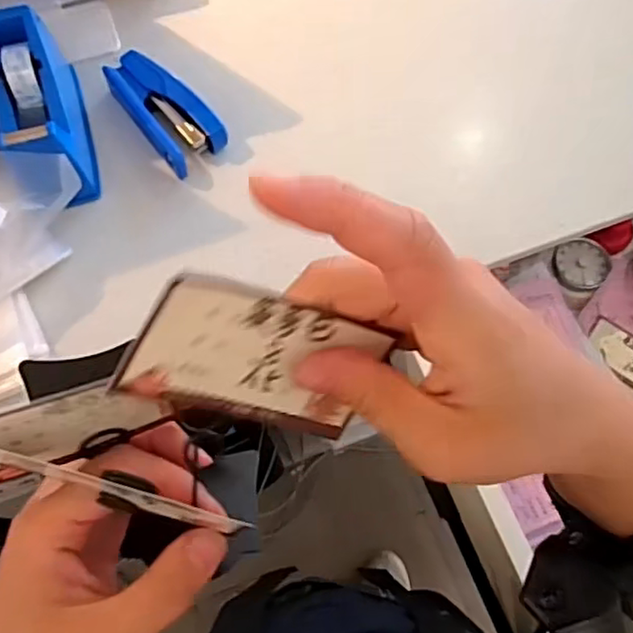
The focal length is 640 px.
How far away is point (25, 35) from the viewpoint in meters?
0.491

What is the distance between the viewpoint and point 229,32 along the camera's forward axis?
0.617m

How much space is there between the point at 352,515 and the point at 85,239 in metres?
0.900

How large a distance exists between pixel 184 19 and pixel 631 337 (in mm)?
531

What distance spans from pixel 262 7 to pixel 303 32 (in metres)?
0.046

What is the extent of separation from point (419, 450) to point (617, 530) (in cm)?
11.4

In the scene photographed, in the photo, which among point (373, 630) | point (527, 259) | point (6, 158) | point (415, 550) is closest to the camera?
point (373, 630)

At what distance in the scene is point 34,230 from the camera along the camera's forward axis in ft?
1.612

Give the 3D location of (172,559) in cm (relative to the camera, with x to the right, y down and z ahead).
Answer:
(-5.0, 8.5, 22.5)

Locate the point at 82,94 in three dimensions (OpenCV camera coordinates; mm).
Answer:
(-205, -195, 565)

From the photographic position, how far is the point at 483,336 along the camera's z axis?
185 mm

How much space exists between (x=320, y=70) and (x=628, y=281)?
0.376 meters

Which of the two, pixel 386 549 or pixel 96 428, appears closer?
pixel 96 428

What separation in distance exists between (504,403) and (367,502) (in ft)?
3.673

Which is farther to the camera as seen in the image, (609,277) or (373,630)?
(609,277)

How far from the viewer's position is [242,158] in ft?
1.809

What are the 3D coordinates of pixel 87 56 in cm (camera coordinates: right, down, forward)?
(-20.5, -23.2, 57.4)

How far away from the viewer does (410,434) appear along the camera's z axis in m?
0.210

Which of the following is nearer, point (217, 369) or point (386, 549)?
point (217, 369)

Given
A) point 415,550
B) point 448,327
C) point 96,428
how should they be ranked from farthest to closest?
point 415,550 > point 96,428 > point 448,327

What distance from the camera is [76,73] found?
0.569m

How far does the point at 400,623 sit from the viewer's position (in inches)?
16.20

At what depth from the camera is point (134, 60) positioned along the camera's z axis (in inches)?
21.47
